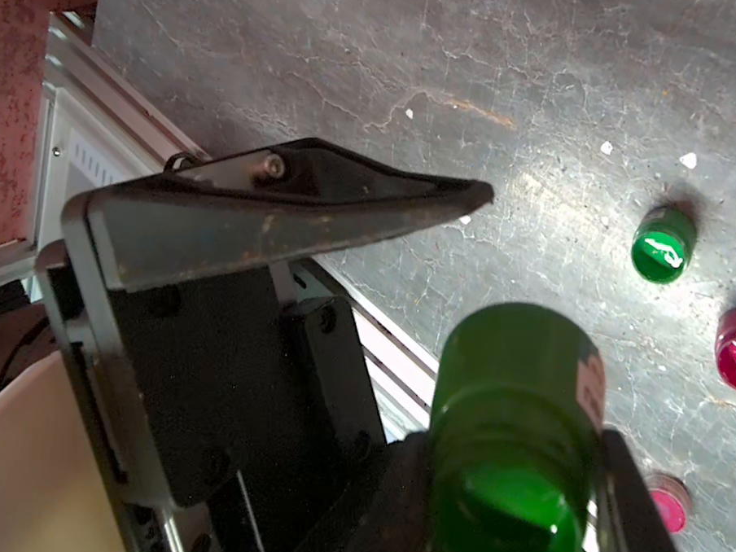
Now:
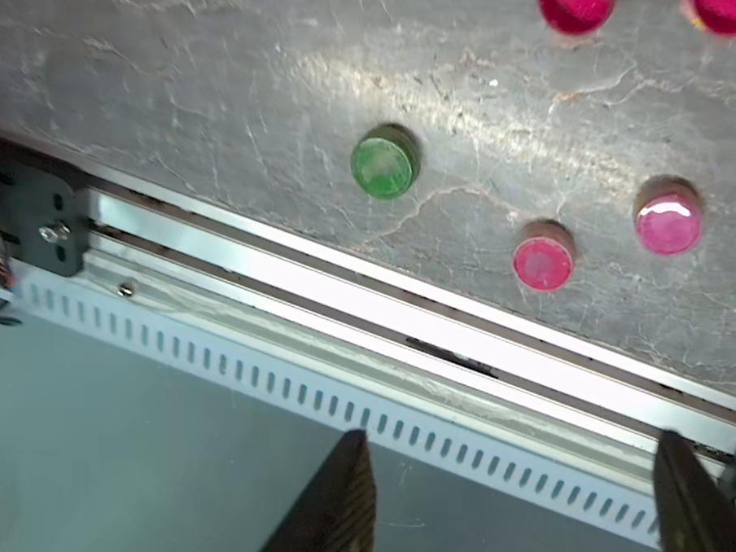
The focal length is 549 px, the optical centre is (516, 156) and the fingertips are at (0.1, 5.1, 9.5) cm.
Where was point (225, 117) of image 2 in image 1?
[459, 305]
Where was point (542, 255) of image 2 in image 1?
[664, 501]
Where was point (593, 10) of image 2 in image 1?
out of view
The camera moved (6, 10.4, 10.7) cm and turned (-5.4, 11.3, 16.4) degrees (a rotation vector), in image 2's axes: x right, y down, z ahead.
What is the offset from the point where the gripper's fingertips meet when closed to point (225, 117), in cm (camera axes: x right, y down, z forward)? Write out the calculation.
Match in image 1: (459, 305)
Lens distortion: small, but non-square pixels can throw off triangulation
Depth ≈ 29.4 cm
Right of the camera ≈ -15.6 cm
Down from the camera ≈ -1.9 cm
Offset = (right, down, depth) - fingertips = (-15.6, -1.9, 29.4) - (0.1, 5.1, 9.5) = (-15.7, -7.0, 19.9) cm
If I closed now, would that point be between the fingertips? no
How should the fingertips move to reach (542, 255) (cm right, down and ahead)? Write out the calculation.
Match in image 1: (664, 501)
Lens distortion: small, but non-square pixels can throw off triangulation
Depth ≈ 28.5 cm
Right of the camera ≈ 1.3 cm
Down from the camera ≈ 4.8 cm
Offset = (right, down, depth) - fingertips = (1.3, 4.8, 28.5) - (0.1, 5.1, 9.5) = (1.2, -0.3, 19.0) cm
If I closed now, would that point be between the fingertips? no
